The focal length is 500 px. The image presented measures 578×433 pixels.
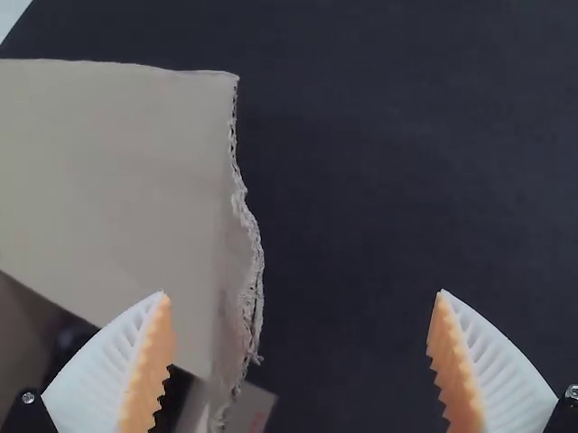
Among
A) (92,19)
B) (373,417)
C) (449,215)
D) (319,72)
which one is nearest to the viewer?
(373,417)

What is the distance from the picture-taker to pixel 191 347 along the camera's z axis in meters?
0.211

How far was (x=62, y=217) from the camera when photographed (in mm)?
233

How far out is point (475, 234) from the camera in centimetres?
29.9

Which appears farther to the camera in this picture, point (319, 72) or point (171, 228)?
point (319, 72)

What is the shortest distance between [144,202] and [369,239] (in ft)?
0.502

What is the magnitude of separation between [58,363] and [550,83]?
0.435 metres

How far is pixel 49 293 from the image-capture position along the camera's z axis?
0.784 ft

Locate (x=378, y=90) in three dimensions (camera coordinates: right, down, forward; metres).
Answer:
(0.062, -0.102, 0.357)

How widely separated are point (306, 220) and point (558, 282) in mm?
174

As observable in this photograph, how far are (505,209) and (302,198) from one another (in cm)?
13.8

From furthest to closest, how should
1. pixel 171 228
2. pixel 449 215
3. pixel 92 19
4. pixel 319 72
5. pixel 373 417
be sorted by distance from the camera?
pixel 92 19
pixel 319 72
pixel 449 215
pixel 373 417
pixel 171 228

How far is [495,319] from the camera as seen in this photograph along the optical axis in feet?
0.906

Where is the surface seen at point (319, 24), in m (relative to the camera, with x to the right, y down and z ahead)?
(0.020, -0.175, 0.398)

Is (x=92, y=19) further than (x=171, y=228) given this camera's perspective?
Yes

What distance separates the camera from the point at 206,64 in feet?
1.334

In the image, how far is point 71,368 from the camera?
0.339 ft

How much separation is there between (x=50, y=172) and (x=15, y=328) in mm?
127

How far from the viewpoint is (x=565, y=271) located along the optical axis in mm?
275

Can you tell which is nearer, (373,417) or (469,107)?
(373,417)

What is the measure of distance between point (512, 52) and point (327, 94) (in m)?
0.160

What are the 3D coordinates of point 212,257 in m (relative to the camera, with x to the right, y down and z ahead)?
(-0.035, 0.013, 0.205)

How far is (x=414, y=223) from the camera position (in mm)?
312
